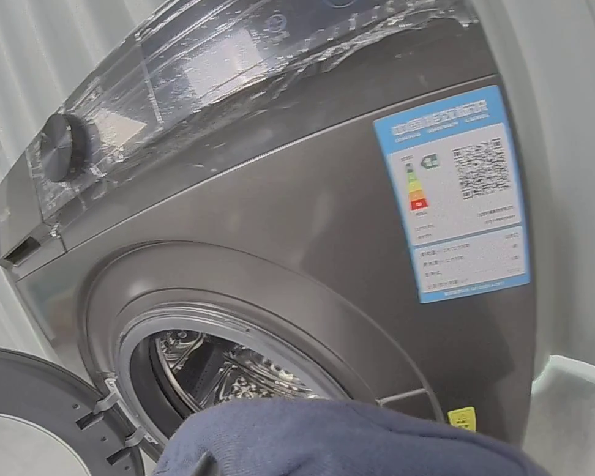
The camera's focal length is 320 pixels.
The z-distance from the camera to the spot at pixel (344, 17) is 14.5 centimetres.
In this image, the depth of the spot at pixel (515, 246) is roughly 16.7 centimetres.
Between the spot at pixel (66, 380) and the spot at pixel (21, 46), the lens is nearest to the spot at pixel (66, 380).
